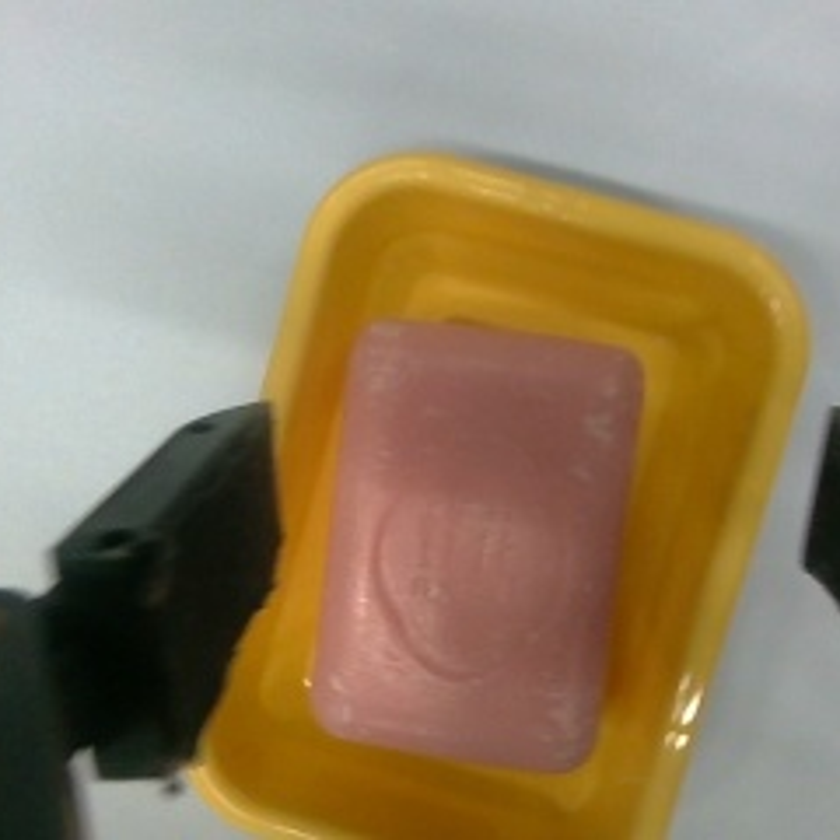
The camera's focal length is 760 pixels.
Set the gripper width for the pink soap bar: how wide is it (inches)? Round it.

2

